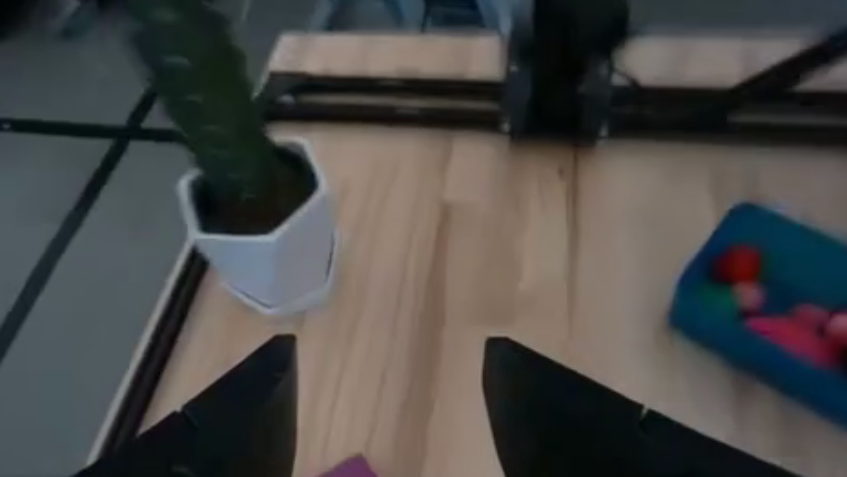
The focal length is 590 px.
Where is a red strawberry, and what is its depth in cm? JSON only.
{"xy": [736, 268], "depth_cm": 53.6}
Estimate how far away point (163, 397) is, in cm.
59.3
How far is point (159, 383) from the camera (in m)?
0.60
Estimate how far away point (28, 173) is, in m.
2.13
